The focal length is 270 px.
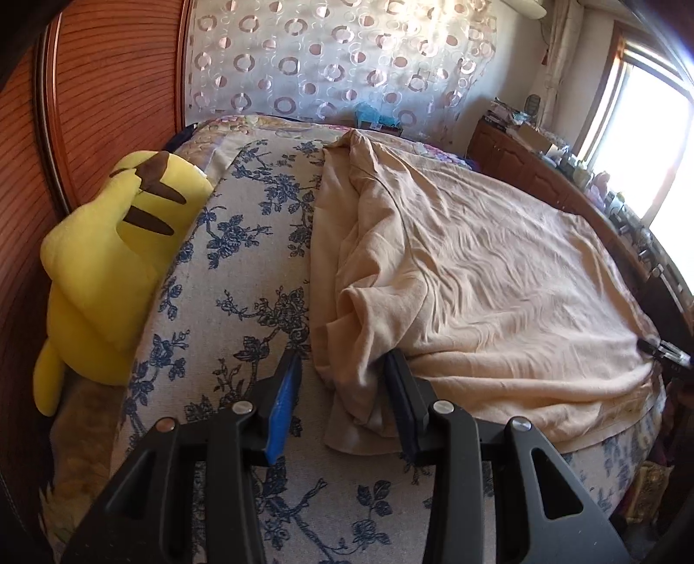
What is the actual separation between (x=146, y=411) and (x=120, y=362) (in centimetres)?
17.4

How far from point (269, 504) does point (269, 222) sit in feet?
0.58

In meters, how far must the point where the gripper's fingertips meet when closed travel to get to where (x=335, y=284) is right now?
0.04

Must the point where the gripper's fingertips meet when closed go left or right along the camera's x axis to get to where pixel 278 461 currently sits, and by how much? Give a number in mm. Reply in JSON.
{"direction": "left", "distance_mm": 28}

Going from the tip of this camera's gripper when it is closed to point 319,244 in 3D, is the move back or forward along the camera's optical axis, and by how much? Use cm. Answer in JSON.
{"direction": "forward", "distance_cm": 4.1}

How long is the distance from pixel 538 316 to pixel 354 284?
0.489ft

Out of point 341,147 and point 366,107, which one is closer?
point 341,147

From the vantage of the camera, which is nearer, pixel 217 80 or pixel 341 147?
pixel 341 147

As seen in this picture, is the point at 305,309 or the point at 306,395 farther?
the point at 305,309

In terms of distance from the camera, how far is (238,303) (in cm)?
13.9

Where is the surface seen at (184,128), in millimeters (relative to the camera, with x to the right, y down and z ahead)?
(-692, -690, 842)

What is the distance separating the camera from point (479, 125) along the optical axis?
175.5 cm

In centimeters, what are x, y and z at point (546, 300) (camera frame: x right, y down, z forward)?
(17.1, 1.0, 17.9)

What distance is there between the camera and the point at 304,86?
1.46m

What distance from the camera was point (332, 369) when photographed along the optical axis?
0.11m

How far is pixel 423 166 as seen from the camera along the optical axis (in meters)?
0.29

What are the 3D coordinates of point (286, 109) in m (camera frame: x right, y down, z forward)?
(-0.421, -1.293, 1.583)

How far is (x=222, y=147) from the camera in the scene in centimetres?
78.7

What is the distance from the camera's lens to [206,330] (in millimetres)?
124

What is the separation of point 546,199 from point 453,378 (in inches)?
68.81

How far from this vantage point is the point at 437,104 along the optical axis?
1.61 metres

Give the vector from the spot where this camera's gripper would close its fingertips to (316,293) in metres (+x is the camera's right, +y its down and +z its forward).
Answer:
(-0.015, -0.032, 0.017)

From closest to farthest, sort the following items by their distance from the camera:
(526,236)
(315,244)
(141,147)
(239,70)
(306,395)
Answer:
1. (306,395)
2. (315,244)
3. (526,236)
4. (141,147)
5. (239,70)

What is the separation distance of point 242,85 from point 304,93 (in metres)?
0.46

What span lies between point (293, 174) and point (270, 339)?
0.584ft

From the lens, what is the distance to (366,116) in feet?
5.32

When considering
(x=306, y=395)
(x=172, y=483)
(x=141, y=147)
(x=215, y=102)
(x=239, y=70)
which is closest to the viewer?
(x=172, y=483)
